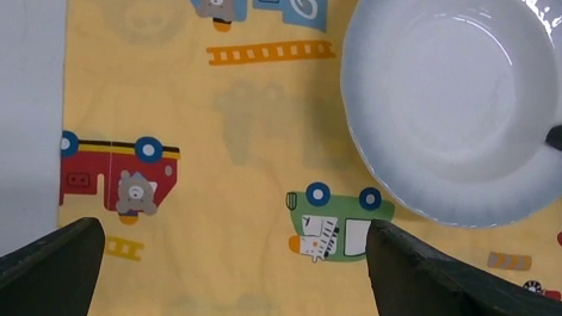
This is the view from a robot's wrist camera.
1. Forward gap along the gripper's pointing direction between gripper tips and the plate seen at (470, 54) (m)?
0.214
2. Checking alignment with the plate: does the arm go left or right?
right
